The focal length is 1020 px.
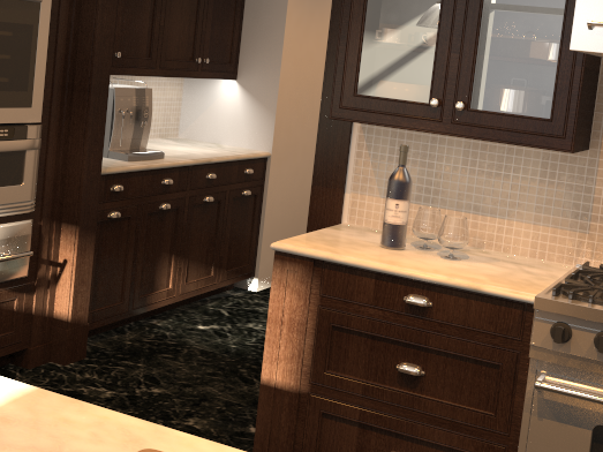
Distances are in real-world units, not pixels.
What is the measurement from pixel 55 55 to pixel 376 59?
1.60 meters

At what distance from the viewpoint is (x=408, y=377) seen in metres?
3.44

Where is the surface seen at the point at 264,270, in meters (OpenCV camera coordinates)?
(-0.24, 0.28, 6.67)

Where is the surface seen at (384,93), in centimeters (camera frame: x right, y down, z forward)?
(30, -48, 368)

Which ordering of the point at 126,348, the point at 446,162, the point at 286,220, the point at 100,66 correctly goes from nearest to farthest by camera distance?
the point at 446,162, the point at 100,66, the point at 126,348, the point at 286,220

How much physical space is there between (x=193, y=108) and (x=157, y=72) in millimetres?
1006

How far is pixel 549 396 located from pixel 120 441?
6.02 ft

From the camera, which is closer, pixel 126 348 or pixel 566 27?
pixel 566 27

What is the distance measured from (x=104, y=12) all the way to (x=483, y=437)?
2542 mm

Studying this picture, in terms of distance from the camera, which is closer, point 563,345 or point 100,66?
point 563,345

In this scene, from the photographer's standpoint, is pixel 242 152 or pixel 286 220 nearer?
pixel 242 152

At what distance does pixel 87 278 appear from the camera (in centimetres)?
485

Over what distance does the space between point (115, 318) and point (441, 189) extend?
209cm

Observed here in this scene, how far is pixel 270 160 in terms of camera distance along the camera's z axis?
21.3ft

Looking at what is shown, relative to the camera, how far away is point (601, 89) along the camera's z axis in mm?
3632

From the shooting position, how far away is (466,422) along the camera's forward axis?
3.36 metres

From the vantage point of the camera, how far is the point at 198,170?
574 centimetres

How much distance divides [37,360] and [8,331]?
0.25m

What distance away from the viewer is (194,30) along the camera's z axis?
597 centimetres

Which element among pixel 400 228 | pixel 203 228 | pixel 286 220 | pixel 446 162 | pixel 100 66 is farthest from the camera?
pixel 286 220

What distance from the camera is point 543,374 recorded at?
3.21 metres

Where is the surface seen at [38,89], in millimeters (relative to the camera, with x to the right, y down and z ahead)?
(-1151, -598, 4415)

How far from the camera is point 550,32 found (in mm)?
3399
